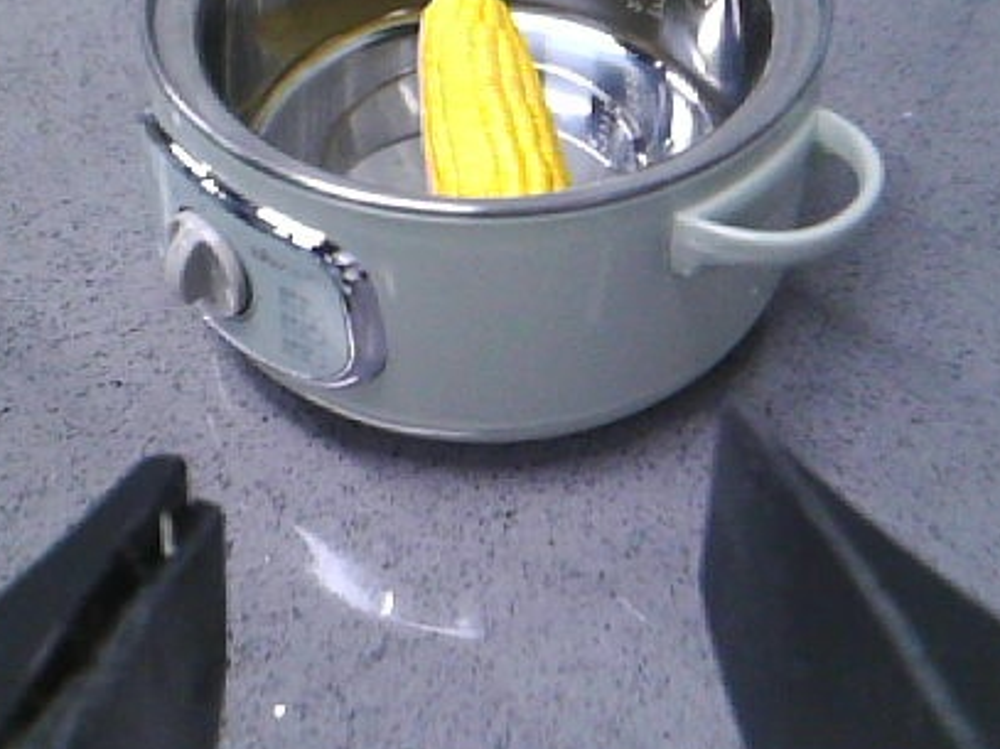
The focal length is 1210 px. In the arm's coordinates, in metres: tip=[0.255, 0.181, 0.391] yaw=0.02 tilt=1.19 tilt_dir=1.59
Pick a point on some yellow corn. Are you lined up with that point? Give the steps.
Yellow corn: at (482, 99)
Going straight down, the gripper lands: below the image
Gap right in the image ≈ 0.010 m
Gap up in the image ≈ 0.285 m
Image right, in the arm's axes = (cos(yaw), sin(yaw)) = (cos(0.02), sin(0.02)) = (1.000, 0.020)
Image up, in the arm's axes = (-sin(yaw), cos(yaw)) = (-0.020, 1.000)
Move = gap right × image right + gap up × image up = 0.010 × (1.000, 0.020) + 0.285 × (-0.020, 1.000) = (0.004, 0.285) m
New position = tip + move = (0.255, 0.181) + (0.004, 0.285) = (0.259, 0.466) m
Distance to move = √(0.004² + 0.285²) = 0.285 m
Lined up (within 0.02 m)? 0.285 ≥ 0.02, so no
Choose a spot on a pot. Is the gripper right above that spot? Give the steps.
Pot: at (514, 305)
Going straight down, the gripper lands: below the image
Gap right in the image ≈ 0.016 m
Gap up in the image ≈ 0.183 m
Image right, in the arm's axes = (cos(yaw), sin(yaw)) = (cos(0.02), sin(0.02)) = (1.000, 0.020)
Image up, in the arm's axes = (-sin(yaw), cos(yaw)) = (-0.020, 1.000)
Move = gap right × image right + gap up × image up = 0.016 × (1.000, 0.020) + 0.183 × (-0.020, 1.000) = (0.012, 0.183) m
New position = tip + move = (0.255, 0.181) + (0.012, 0.183) = (0.267, 0.364) m
Distance to move = √(0.012² + 0.183²) = 0.183 m
Lined up (within 0.02 m)? 0.183 ≥ 0.02, so no
